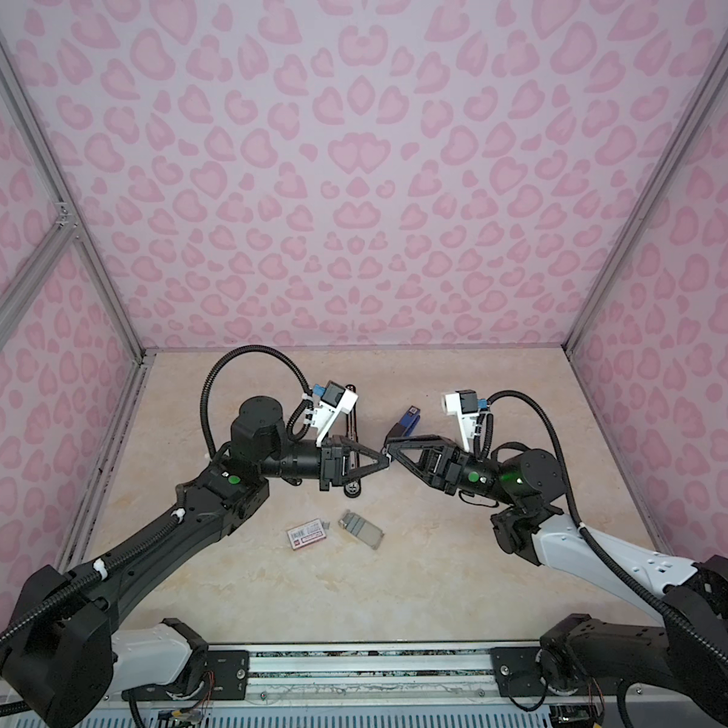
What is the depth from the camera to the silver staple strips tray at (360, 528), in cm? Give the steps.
Opposite edges: (340, 515), (380, 541)
Real span ~ 9.4 cm
Span in the image = sqrt((380 - 340)**2 + (541 - 515)**2) = 48 px
Focal length ~ 450 px
Distance from the camera = focal length * real span / span in the image = 450 * 9.4 / 48 = 88.1 cm
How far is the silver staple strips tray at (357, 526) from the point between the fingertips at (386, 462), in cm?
30.3
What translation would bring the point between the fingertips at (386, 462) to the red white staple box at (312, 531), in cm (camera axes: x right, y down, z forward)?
-11.7, 17.4, 23.0
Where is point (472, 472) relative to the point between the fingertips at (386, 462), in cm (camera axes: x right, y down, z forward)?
12.1, 1.2, -1.5
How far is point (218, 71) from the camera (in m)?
0.782
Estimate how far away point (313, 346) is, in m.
1.245
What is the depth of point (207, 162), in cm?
89.3
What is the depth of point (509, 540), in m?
0.634
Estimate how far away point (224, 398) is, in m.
1.128
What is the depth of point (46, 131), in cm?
83.7
